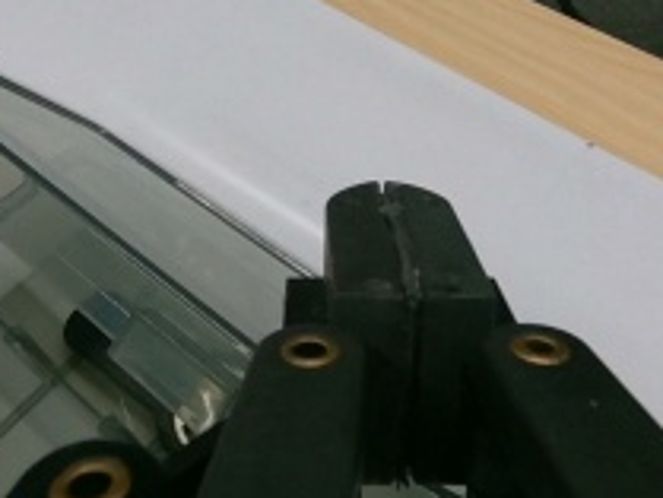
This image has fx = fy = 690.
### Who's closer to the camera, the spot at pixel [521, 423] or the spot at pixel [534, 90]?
Of the spot at pixel [521, 423] and the spot at pixel [534, 90], nearest the camera position is the spot at pixel [521, 423].

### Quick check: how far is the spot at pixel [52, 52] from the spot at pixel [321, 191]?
The real-world distance between the spot at pixel [52, 52] and the spot at pixel [321, 191] is approximately 6.9 inches.

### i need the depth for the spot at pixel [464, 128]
Looking through the camera, the spot at pixel [464, 128] is about 12.7 inches away.

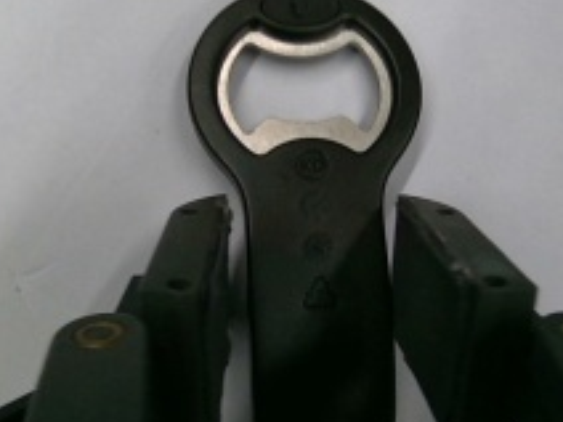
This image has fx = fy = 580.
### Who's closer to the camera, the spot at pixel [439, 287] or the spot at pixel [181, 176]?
Of the spot at pixel [439, 287] and the spot at pixel [181, 176], nearest the camera position is the spot at pixel [439, 287].

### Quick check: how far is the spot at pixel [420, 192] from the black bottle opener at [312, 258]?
The real-world distance between the spot at pixel [420, 192] and the black bottle opener at [312, 258] is approximately 1.4 inches.

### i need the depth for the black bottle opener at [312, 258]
Looking through the camera, the black bottle opener at [312, 258] is about 3.8 inches away.

